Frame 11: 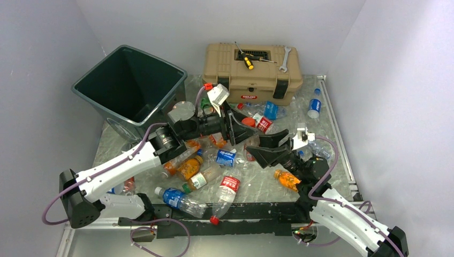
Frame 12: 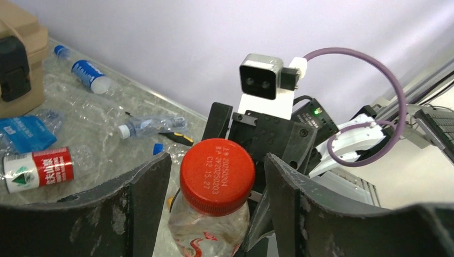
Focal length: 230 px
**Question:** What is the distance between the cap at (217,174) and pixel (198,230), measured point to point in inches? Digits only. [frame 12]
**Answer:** 2.6

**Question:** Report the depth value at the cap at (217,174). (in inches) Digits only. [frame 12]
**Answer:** 4.6

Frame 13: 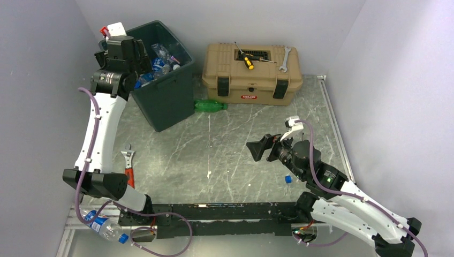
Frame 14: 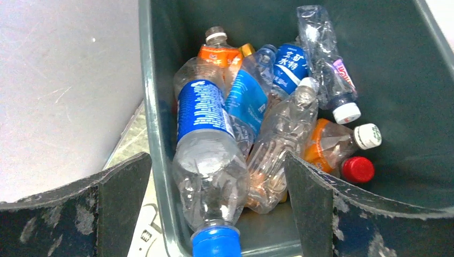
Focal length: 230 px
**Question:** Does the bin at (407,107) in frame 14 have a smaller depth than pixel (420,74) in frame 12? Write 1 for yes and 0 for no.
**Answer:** 1

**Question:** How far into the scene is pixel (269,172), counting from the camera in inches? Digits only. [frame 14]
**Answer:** 10.7

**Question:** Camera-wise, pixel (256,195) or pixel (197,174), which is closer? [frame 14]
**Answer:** pixel (197,174)

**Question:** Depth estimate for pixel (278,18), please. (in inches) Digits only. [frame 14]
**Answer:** 13.7

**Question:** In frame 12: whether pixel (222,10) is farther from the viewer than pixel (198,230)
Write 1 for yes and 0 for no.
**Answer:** 1

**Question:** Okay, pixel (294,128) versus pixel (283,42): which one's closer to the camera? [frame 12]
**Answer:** pixel (294,128)

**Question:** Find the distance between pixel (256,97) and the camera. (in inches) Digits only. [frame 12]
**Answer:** 10.3

